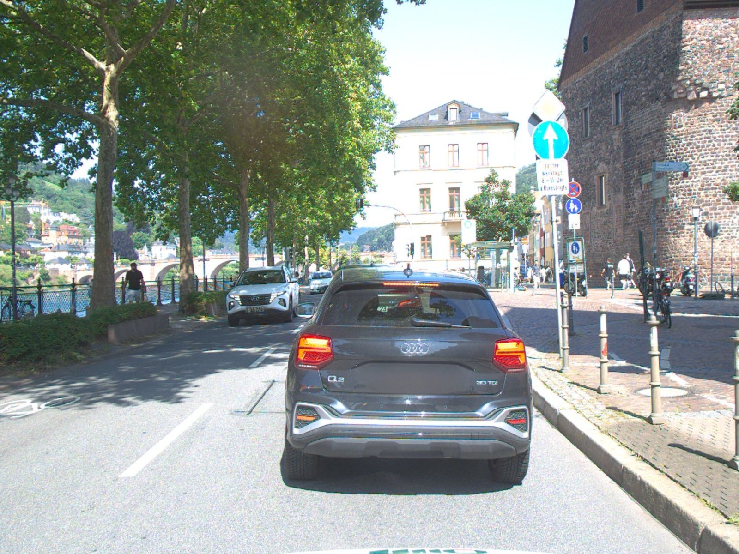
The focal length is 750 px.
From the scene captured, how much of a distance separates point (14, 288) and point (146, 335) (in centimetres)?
448

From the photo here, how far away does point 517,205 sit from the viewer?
43348 millimetres

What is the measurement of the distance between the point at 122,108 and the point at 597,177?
34.4m

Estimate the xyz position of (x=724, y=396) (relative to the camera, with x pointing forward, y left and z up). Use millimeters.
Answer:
(7402, -3565, -1146)

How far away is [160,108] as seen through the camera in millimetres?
20713

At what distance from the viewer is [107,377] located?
11.5 metres

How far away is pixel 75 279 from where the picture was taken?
2494 centimetres

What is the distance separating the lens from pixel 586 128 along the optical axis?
167 feet

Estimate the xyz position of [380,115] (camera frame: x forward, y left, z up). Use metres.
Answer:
(39.44, -0.57, 8.17)

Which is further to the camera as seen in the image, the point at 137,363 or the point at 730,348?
the point at 137,363

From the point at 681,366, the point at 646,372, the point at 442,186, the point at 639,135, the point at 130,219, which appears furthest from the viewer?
the point at 442,186

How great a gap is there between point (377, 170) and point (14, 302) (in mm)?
35302

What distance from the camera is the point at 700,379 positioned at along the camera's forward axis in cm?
845

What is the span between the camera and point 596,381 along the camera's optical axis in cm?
860

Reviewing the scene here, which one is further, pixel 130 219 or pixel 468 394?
pixel 130 219

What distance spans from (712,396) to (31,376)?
992 centimetres

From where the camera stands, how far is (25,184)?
74.8ft

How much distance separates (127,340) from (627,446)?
45.6ft

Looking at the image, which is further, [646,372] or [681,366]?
[681,366]

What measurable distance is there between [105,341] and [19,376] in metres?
5.13

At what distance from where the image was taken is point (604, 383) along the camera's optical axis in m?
8.28

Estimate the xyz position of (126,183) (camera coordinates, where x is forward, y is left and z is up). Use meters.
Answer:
(32.26, 10.43, 3.81)

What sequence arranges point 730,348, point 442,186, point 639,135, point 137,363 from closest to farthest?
point 730,348
point 137,363
point 639,135
point 442,186
